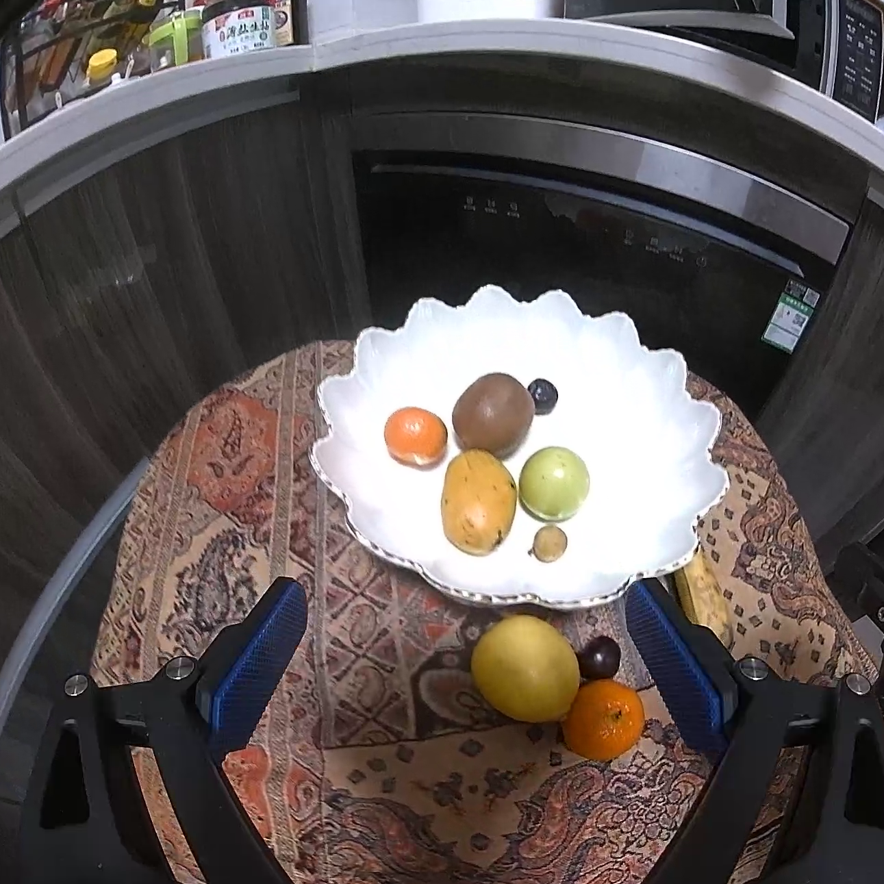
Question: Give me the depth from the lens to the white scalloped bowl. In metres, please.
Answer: 0.336 metres

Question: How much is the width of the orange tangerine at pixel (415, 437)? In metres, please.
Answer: 0.045 metres

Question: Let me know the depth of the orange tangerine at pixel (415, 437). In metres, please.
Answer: 0.292 metres

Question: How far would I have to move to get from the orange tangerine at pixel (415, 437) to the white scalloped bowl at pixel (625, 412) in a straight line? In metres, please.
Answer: 0.177 metres

